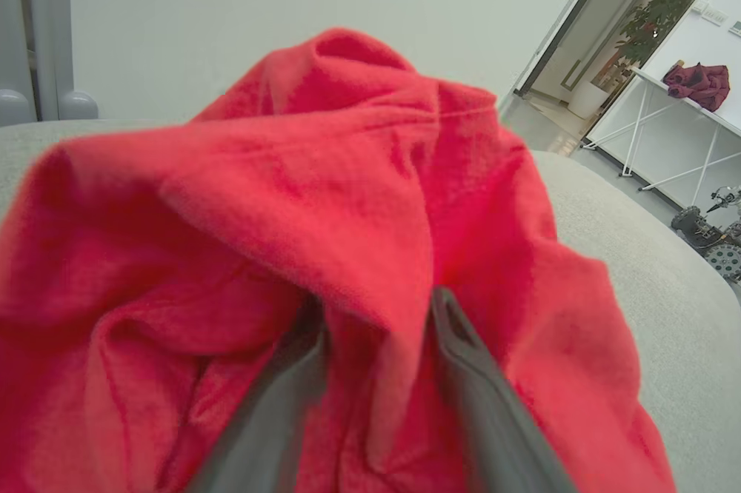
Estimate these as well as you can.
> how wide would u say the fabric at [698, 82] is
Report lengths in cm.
approximately 27cm
